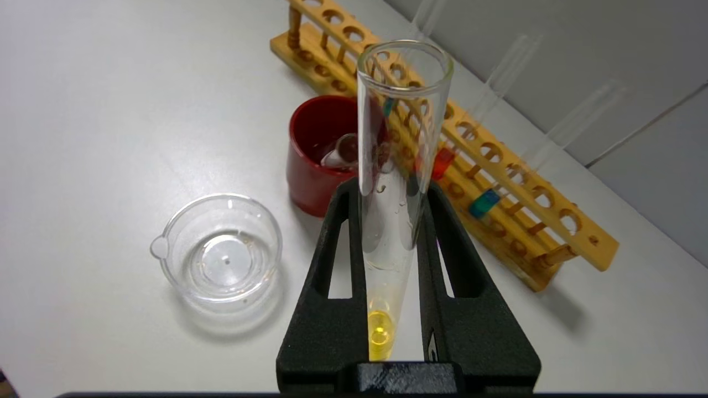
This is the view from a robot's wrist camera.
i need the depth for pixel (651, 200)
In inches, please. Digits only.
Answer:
17.6
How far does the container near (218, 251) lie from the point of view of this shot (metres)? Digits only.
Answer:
0.309
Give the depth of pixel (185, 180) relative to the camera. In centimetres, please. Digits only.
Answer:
33.2
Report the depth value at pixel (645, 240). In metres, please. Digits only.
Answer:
0.445
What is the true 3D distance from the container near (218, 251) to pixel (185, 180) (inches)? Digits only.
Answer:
3.0
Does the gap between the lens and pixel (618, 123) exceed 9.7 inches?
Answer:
Yep.
